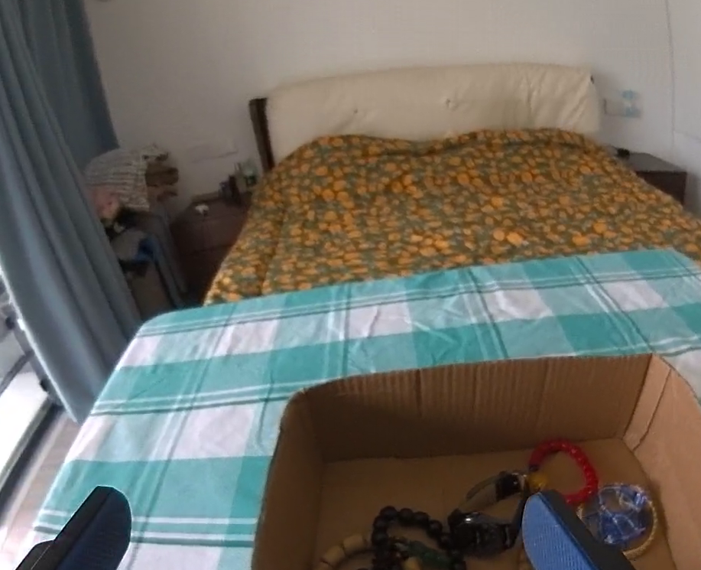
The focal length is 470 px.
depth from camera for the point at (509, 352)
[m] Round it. 0.49
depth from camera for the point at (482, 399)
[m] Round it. 0.34
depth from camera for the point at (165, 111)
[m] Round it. 2.28
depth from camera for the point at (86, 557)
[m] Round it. 0.07
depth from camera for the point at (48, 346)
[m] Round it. 1.50
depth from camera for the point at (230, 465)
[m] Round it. 0.40
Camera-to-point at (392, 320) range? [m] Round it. 0.58
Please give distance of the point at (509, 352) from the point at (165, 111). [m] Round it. 2.35
